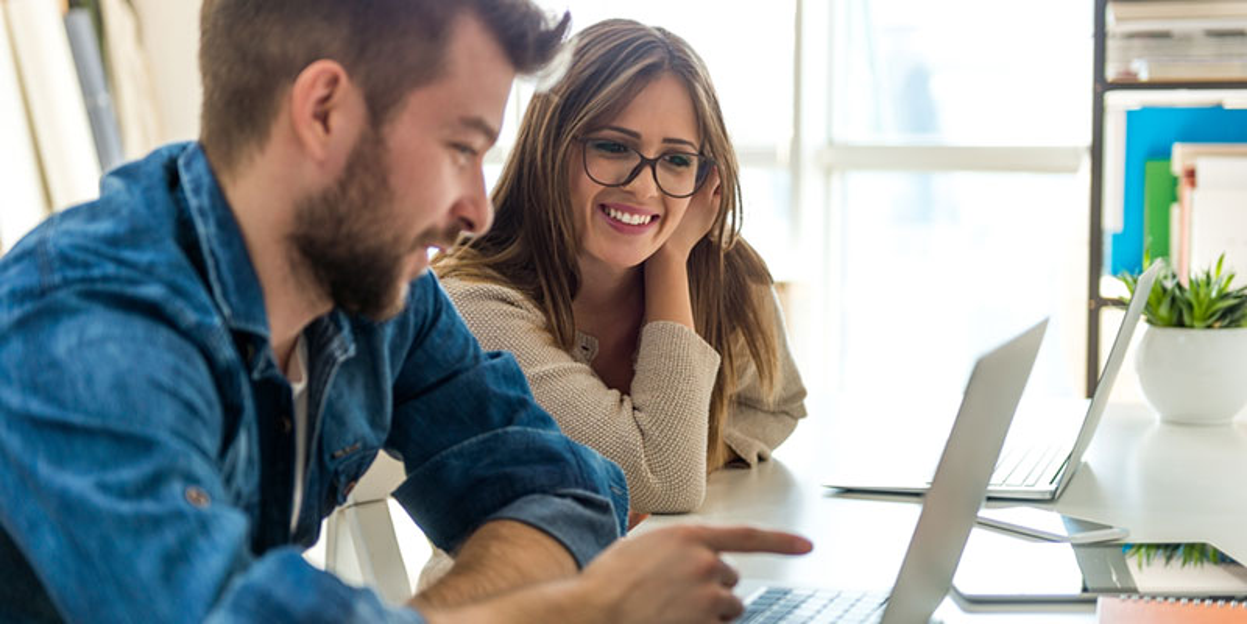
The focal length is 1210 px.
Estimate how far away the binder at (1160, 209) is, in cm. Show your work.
Opposite edges: (1161, 159), (1159, 258)
True span: about 23.4 cm
Span in pixels = sqrt((1161 - 1159)^2 + (258 - 159)^2) = 99 px
Distance = focal length * true span / span in pixels = 1210 * 23.4 / 99 = 286.0 cm
